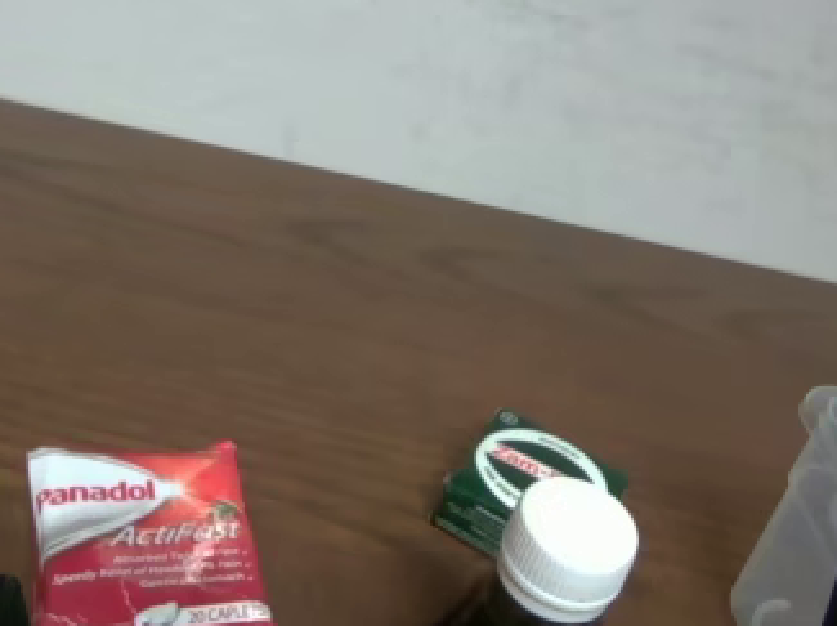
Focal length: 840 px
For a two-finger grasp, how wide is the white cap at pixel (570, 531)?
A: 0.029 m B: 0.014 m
A
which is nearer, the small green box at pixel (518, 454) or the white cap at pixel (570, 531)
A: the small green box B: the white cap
B
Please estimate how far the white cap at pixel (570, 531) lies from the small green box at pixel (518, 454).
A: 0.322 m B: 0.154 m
B
